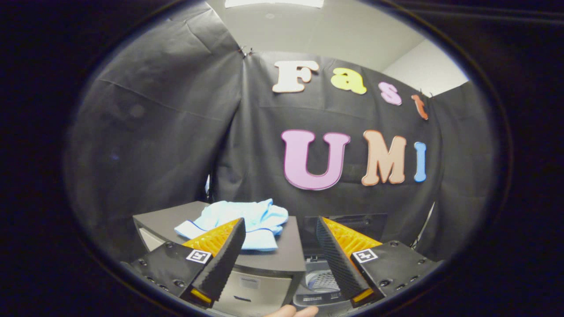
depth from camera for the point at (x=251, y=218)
The point at (x=251, y=218) sits about 297 mm away.
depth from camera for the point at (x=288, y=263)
The point at (x=288, y=263) sits about 179 mm away.
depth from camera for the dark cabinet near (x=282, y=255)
The dark cabinet near (x=282, y=255) sits about 203 mm away.
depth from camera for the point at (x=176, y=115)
The point at (x=176, y=115) sits about 370 mm away.
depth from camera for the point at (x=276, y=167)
The point at (x=276, y=167) sits about 657 mm away.
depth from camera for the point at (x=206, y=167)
The point at (x=206, y=167) sits about 550 mm away.
